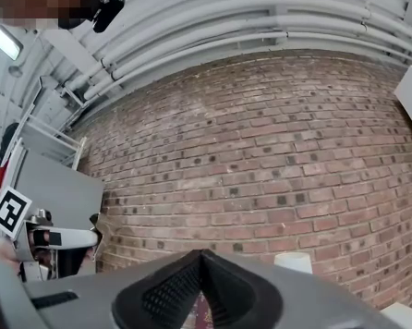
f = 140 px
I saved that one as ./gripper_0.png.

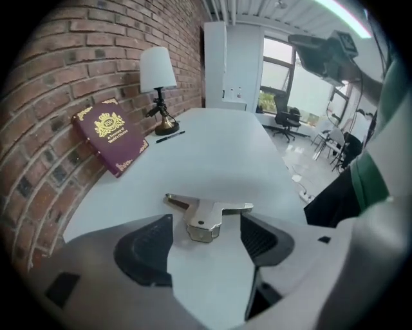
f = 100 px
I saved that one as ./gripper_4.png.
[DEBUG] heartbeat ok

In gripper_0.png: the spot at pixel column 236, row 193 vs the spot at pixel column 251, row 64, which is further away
The spot at pixel column 251, row 64
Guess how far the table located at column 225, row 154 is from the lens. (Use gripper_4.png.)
30 centimeters
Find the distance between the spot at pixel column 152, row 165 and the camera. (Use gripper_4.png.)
27 centimeters
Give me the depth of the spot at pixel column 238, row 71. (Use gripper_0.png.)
94 centimeters
